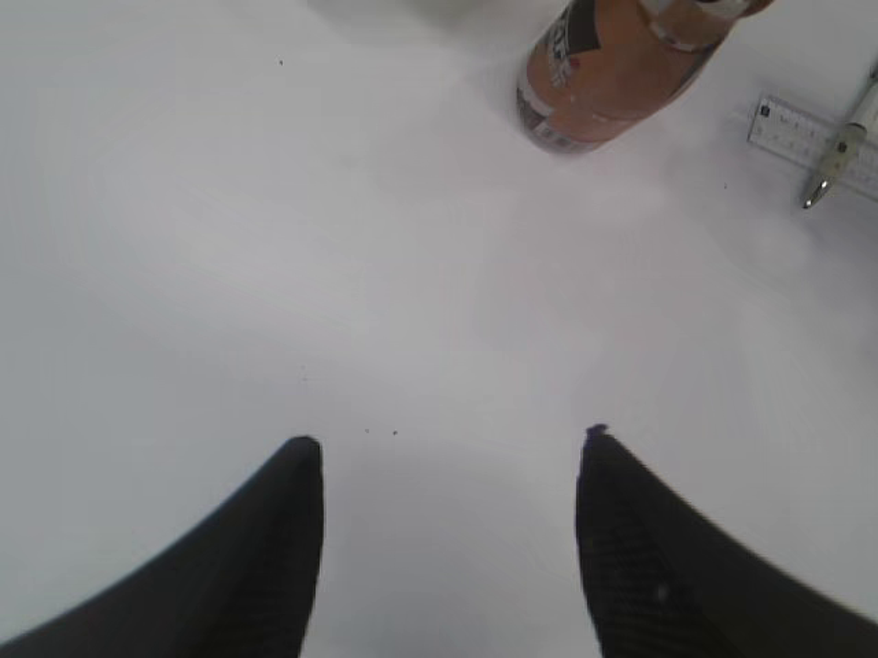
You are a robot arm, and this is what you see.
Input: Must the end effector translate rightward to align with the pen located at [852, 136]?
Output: Yes
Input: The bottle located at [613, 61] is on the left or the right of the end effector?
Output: right
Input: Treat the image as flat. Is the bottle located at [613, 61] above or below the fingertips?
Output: Above
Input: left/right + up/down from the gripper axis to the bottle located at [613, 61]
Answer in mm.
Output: right by 60 / up by 68
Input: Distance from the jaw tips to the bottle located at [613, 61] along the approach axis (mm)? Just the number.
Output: 161
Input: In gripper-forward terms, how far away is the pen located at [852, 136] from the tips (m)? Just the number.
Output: 0.272
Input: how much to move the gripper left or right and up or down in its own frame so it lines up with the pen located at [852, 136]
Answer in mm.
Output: right by 217 / up by 27
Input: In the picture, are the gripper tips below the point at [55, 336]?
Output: Yes
